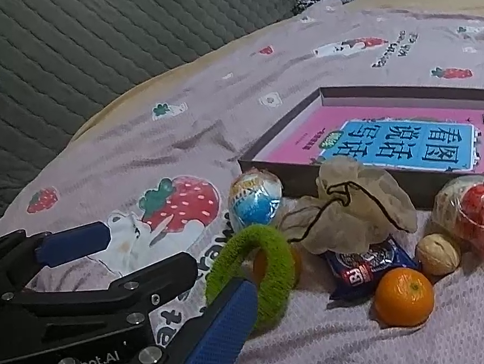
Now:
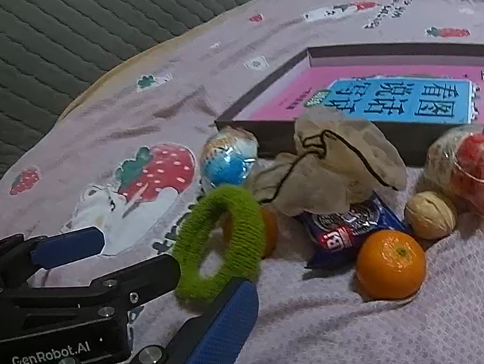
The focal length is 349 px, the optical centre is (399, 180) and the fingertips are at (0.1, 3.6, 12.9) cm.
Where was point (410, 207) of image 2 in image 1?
[420, 248]
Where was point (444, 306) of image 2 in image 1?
[449, 332]
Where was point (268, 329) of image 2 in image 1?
[298, 351]
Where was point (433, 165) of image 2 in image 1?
[440, 211]
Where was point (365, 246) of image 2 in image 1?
[383, 281]
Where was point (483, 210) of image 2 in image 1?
[483, 251]
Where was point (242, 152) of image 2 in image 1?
[269, 194]
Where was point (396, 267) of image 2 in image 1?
[410, 299]
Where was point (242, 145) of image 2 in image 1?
[269, 186]
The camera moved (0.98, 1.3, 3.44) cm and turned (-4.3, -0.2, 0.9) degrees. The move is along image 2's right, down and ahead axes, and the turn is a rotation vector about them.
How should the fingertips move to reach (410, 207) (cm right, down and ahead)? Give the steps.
In image 1: (420, 248)
Lens distortion: small
Corrected for the turn = (420, 248) rotated by (4.3, 0.2, -0.9) degrees = (422, 221)
Disparity in y = 221 - 207 = 14 px
Pixels from centre = 221 - 180 = 41 px
Depth = (focal length * move down - pixels from centre * move ahead) / disparity = (349 * 1.3 - 41 * 3.44) / 14 = (453.7 - 141.04) / 14 = 312.66 / 14 = 22.3 cm
Right of the camera = (x - centre x) * depth / focal length = (410 - 399) * 22.3 / 349 = 0.7 cm
Down from the camera = (y - centre y) * depth / focal length = (207 - 180) * 22.3 / 349 = 1.7 cm
From the fingertips = (right, down, depth) - fingertips = (0.7, 1.7, 22.3) - (0.1, 3.6, 12.9) = (0.6, -1.9, 9.4) cm
Between the fingers? no
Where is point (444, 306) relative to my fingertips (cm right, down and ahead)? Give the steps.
In image 1: (449, 332)
Lens distortion: too large to triangulate
Depth: about 18.1 cm
Right of the camera: about 2.4 cm
Down from the camera: about 6.9 cm
From the fingertips = (right, down, depth) - fingertips = (2.4, 6.9, 18.1) - (0.1, 3.6, 12.9) = (2.3, 3.3, 5.2) cm
Between the fingers? no
